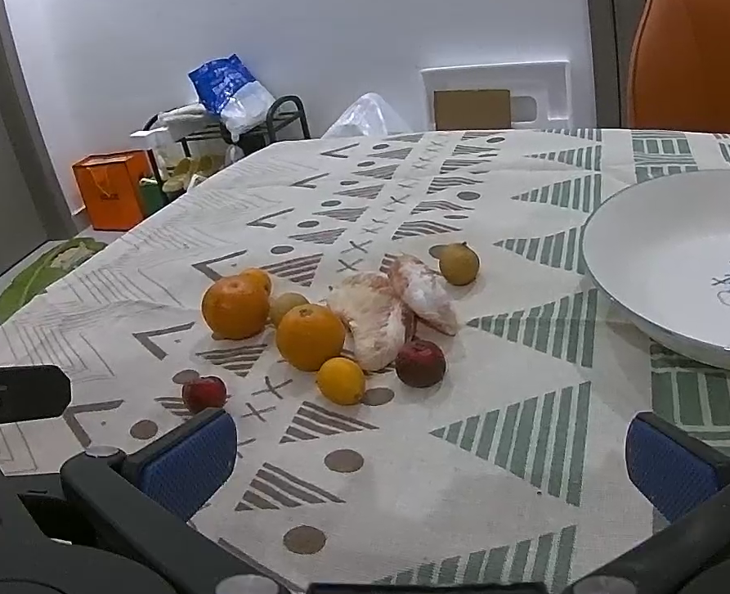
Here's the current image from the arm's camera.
Q: I'd like the distance from the camera to the point at (104,319).
Options: 0.9 metres | 0.4 metres
A: 0.4 metres
Q: Measure how much further back the point at (383,47) is relative to the point at (493,371).
Options: 1.5 metres | 2.6 metres | 0.9 metres
A: 1.5 metres
Q: Find the distance between the point at (16,24) and the camera.
Options: 8.4 metres | 4.3 metres | 2.2 metres
A: 2.2 metres
Q: Give the depth of the point at (524,88) relative to the camera.
Options: 1.0 metres | 1.7 metres | 0.6 metres
A: 1.7 metres
Q: how far is the point at (395,439) from the point at (104,319) in real life
Options: 0.3 metres | 0.1 metres
A: 0.3 metres
Q: Estimate the distance that separates the point at (291,63) and the point at (524,88).
Options: 1.4 metres | 0.8 metres | 0.4 metres
A: 0.8 metres
Q: What's the distance from my viewpoint to the point at (395,439)?
Options: 0.1 metres | 0.3 metres | 0.2 metres
A: 0.3 metres
Q: Estimate depth: the point at (291,63).
Options: 0.6 metres | 1.1 metres | 1.9 metres | 0.3 metres
A: 1.9 metres
